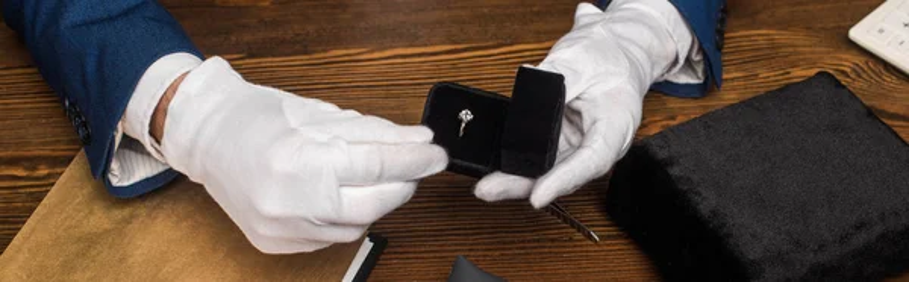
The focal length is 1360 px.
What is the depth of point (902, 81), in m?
1.050
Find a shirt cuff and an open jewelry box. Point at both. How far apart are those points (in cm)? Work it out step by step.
Shirt cuff: pixel (140, 119), depth: about 91.4 cm
Open jewelry box: pixel (499, 125), depth: about 89.9 cm
Difference in the image plane: about 24.0 cm
Depth difference = 91.4 - 89.9 = 1.5 cm
Straight-line distance = sqrt(difference in the image plane^2 + depth difference^2) = sqrt(24.0^2 + 1.5^2) = 24.0 cm
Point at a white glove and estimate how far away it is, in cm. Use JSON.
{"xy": [291, 161], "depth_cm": 82.8}
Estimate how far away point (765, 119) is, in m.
0.928
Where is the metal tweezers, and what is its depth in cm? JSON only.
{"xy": [571, 222], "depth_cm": 95.5}
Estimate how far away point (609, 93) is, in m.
0.953
